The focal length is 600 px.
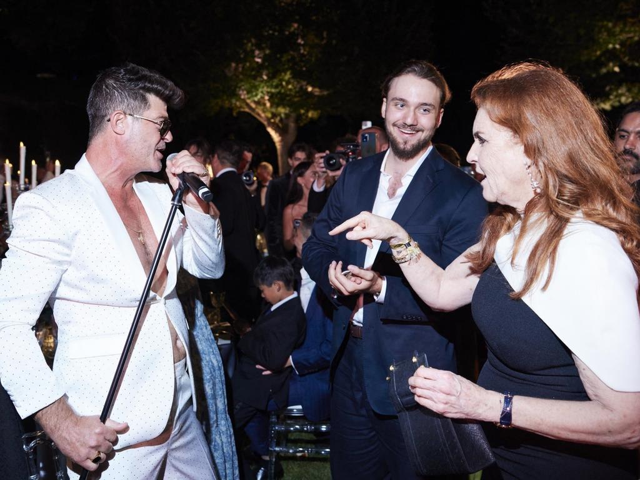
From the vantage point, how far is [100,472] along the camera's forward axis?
2.24 m

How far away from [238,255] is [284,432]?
7.82 feet

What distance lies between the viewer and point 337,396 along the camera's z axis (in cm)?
306

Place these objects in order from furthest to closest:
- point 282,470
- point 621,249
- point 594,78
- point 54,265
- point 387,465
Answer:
point 594,78, point 282,470, point 387,465, point 54,265, point 621,249

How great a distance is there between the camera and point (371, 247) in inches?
99.0

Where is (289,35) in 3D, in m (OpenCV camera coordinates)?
(-0.85, -5.65, 16.62)

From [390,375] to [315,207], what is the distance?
4565mm

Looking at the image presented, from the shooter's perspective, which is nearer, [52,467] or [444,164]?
[52,467]

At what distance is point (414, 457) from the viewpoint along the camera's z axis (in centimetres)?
186

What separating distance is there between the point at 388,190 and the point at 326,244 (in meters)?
0.45

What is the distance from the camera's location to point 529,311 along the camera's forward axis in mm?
1910

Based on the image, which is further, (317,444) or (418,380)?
(317,444)

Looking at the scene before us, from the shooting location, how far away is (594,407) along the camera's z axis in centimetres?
173

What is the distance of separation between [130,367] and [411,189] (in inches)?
59.2

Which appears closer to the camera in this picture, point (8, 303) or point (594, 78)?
point (8, 303)

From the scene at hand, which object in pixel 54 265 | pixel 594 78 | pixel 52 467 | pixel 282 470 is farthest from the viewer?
pixel 594 78

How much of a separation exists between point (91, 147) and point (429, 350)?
5.64 feet

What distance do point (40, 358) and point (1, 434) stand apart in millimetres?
586

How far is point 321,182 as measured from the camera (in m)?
6.43

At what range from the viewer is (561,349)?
6.09 feet

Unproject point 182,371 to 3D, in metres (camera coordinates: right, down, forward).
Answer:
(-0.57, 0.55, 2.50)

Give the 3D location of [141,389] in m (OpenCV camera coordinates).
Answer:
(-0.67, 0.56, 2.27)

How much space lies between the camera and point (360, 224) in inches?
95.3
